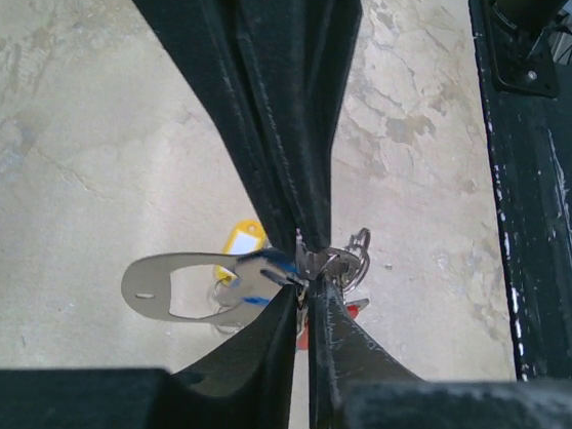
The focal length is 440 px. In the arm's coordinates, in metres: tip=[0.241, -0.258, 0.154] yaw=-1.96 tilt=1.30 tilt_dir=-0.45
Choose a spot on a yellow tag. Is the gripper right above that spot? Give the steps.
Yellow tag: pixel (245, 240)
Spot straight below the gripper: (309, 290)
Error right in the image ~ -0.022 m
Error up in the image ~ 0.073 m
Image right, in the arm's axes = (cos(yaw), sin(yaw)) = (cos(-1.96), sin(-1.96)) = (-0.379, -0.925)
Image up, in the arm's axes = (-sin(yaw), cos(yaw)) = (0.925, -0.379)
Move = error right * image right + error up * image up = -0.022 * (-0.379, -0.925) + 0.073 * (0.925, -0.379) = (0.076, -0.007) m
Target = tip + move = (0.241, -0.258) + (0.076, -0.007) = (0.317, -0.265) m
Distance to move = sqrt(0.076**2 + (-0.007)**2) = 0.076 m
Lined up (within 0.02 m)? 0.076 >= 0.02, so no
